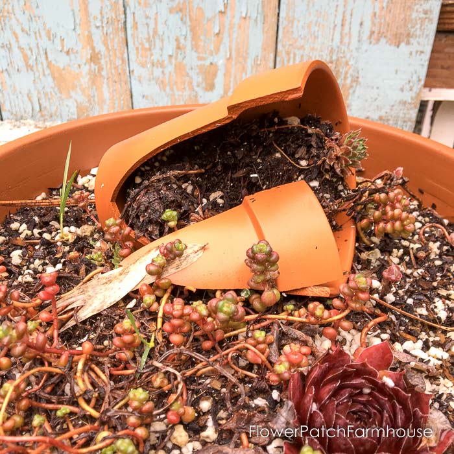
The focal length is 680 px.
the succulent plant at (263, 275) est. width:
0.5 inches
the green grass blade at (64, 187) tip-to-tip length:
1.7 inches
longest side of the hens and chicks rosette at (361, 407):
2.4 inches
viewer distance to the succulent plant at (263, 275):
11.0 inches
